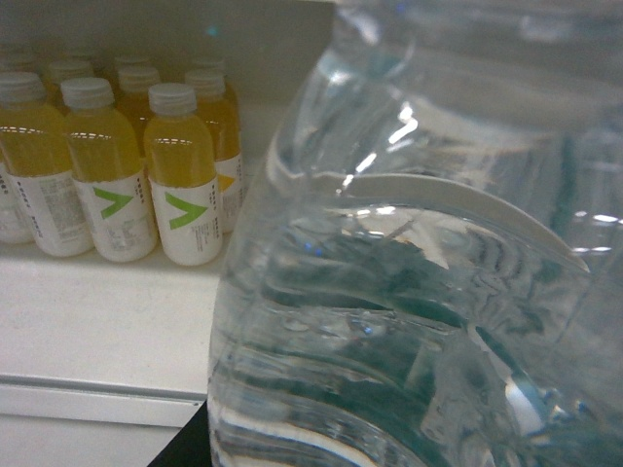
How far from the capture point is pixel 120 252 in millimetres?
407

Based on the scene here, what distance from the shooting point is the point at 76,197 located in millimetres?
389

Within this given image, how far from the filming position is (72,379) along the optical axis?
30.9cm

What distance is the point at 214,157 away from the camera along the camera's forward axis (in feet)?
1.263

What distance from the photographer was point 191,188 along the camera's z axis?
36.6cm

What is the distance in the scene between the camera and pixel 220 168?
1.288ft

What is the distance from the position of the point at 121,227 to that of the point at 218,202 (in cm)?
10.0

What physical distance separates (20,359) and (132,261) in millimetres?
138

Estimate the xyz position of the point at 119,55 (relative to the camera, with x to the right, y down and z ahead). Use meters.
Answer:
(-0.234, -0.219, 0.451)

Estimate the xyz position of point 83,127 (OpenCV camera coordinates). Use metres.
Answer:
(-0.212, -0.103, 0.346)

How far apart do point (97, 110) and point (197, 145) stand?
0.092 meters

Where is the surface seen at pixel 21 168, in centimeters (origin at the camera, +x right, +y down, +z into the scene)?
(-27.8, -6.9, 36.1)

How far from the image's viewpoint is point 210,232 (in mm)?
402

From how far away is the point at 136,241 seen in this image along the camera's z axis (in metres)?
0.407

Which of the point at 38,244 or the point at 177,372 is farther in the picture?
the point at 38,244

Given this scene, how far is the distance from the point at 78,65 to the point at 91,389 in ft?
1.078

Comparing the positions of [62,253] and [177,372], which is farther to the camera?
[62,253]

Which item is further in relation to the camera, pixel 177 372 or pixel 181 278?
pixel 181 278

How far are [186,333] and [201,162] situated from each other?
0.158 m

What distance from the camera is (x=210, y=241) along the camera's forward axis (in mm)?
408

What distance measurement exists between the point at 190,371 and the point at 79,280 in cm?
17.5
